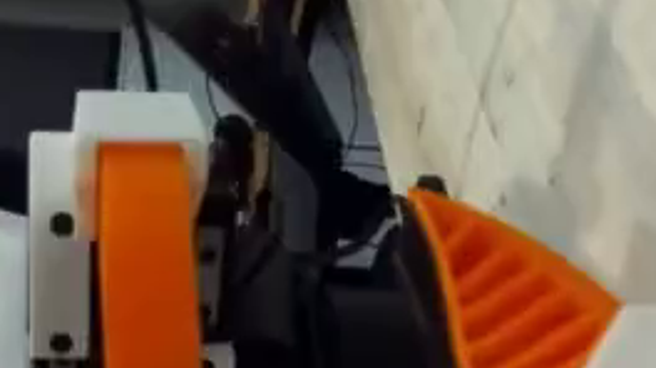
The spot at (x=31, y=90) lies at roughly 359 cm from the camera.
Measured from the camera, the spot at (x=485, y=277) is 14 cm away.
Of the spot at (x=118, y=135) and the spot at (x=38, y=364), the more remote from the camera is the spot at (x=38, y=364).
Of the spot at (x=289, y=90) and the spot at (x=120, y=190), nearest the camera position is the spot at (x=120, y=190).
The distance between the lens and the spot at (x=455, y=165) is 49 cm.
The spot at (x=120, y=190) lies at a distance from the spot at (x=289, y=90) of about 59 cm.
